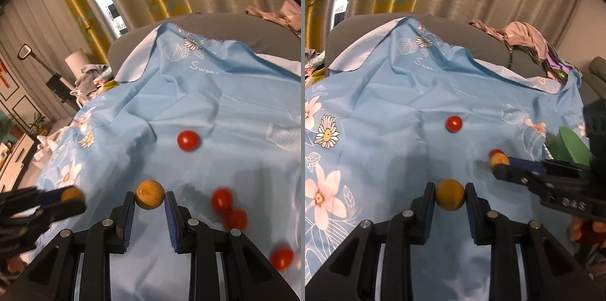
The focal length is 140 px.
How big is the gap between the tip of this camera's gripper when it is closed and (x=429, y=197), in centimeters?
3.8

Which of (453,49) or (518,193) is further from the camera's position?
(453,49)

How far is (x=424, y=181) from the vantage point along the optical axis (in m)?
0.181

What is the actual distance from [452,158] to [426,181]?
0.216 ft

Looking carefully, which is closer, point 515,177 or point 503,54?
point 515,177

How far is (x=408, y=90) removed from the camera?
0.305 m

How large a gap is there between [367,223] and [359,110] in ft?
0.762

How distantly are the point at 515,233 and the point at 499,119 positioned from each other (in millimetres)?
283

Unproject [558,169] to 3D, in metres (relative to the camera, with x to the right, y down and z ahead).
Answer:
(0.134, 0.025, 0.147)

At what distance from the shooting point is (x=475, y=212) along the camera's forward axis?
0.263ft

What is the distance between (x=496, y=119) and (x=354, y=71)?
0.423 meters

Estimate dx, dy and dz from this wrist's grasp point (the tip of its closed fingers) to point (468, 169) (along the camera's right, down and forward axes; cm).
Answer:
(2.4, -0.4, 9.8)

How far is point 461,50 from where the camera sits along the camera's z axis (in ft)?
1.306

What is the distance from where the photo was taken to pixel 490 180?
8.99 inches

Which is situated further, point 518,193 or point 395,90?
point 395,90

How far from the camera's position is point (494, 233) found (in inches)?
2.54

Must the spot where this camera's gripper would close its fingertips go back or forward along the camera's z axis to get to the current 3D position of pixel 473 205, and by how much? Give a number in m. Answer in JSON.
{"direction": "back", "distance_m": 0.044}

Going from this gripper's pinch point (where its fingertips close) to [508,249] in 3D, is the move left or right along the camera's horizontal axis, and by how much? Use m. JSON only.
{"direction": "right", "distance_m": 0.028}

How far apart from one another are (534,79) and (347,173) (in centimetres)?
74.6

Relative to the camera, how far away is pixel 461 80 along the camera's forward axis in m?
0.426

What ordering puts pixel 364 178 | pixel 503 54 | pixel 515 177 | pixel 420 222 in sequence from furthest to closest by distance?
pixel 503 54 → pixel 364 178 → pixel 515 177 → pixel 420 222

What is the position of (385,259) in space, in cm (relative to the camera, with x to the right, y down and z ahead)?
(-3.0, 4.7, 4.2)

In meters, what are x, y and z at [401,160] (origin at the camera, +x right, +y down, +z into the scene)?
(-0.073, 0.014, 0.185)

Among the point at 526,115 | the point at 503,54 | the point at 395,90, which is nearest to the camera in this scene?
the point at 395,90

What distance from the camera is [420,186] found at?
0.177m

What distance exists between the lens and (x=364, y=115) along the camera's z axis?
0.688ft

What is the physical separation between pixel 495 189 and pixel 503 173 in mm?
87
